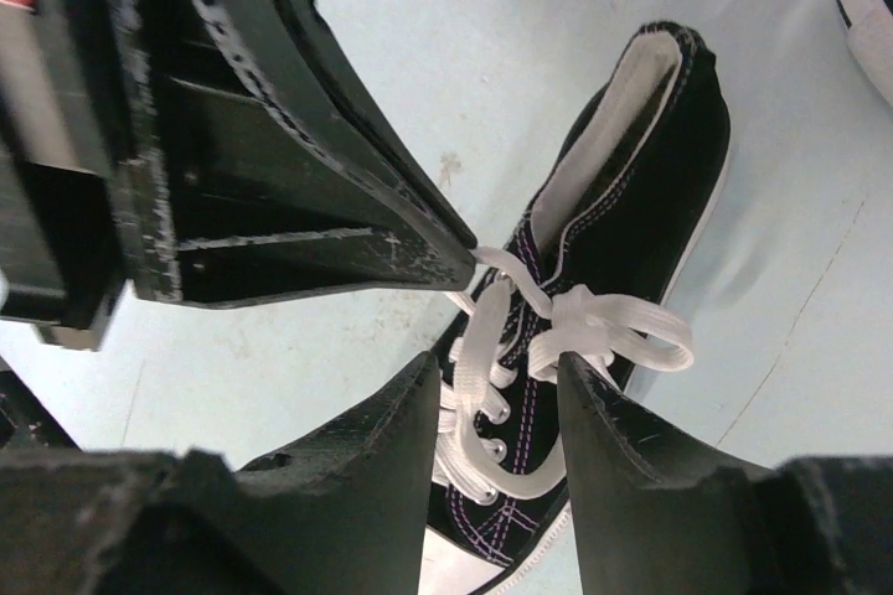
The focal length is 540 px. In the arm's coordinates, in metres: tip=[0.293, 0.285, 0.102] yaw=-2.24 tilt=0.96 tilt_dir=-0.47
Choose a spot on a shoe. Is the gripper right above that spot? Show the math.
Shoe: pixel (576, 284)
Going straight down, the gripper lands at: (523, 355)
Gap right in the picture ≈ 0.016 m
Gap up in the picture ≈ 0.024 m
Picture right, in the arm's axes = (cos(yaw), sin(yaw)) = (cos(-2.24), sin(-2.24)) = (-0.620, -0.784)
Picture up, in the arm's axes = (-sin(yaw), cos(yaw)) = (0.784, -0.620)
Move = gap right × picture right + gap up × picture up = 0.016 × (-0.620, -0.784) + 0.024 × (0.784, -0.620) = (0.009, -0.027) m
Goal = tip + move = (0.293, 0.285) + (0.009, -0.027) = (0.302, 0.258) m
Length of the move = √(0.009² + (-0.027)²) = 0.028 m
Lined up (within 0.02 m)? 0.028 ≥ 0.02, so no
